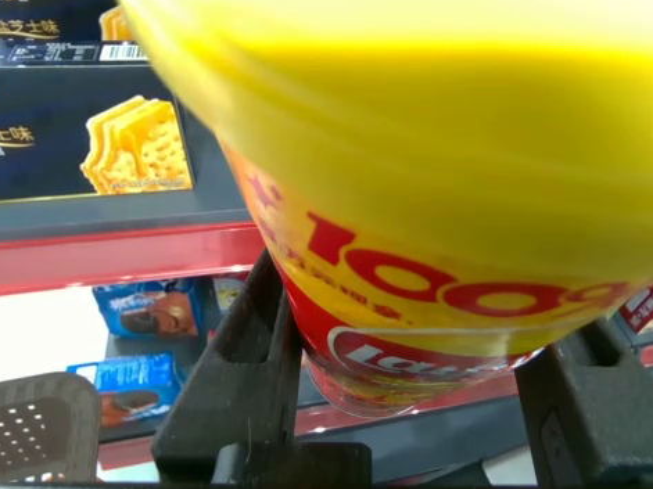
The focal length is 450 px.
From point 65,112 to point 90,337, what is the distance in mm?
489

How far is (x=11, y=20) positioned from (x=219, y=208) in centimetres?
23.2

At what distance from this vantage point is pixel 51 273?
0.332m

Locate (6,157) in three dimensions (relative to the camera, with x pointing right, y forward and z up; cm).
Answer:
(-20.8, 31.1, 5.7)

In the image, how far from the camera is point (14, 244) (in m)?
0.321

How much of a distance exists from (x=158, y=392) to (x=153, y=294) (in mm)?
138

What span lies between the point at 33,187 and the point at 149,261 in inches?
3.58

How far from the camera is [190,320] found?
0.684 m

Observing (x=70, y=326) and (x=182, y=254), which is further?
(x=70, y=326)

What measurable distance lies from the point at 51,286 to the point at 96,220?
2.21 inches

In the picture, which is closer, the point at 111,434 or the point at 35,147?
the point at 35,147

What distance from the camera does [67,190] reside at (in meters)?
0.338

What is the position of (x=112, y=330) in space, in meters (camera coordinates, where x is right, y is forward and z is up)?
(-0.312, 0.688, -0.127)

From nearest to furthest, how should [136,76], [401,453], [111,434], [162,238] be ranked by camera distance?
[136,76] → [162,238] → [111,434] → [401,453]

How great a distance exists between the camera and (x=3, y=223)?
327 mm

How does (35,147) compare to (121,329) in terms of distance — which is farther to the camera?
(121,329)

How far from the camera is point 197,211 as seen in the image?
0.347 meters

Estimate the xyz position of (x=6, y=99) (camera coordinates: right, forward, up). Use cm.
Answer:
(-18.9, 28.4, 8.6)

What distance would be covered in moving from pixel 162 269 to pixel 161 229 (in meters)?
0.031

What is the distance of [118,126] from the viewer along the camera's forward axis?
1.012ft

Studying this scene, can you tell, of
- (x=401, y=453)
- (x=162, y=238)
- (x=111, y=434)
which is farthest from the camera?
(x=401, y=453)

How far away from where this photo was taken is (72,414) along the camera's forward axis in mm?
306

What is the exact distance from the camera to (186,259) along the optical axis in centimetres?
34.7
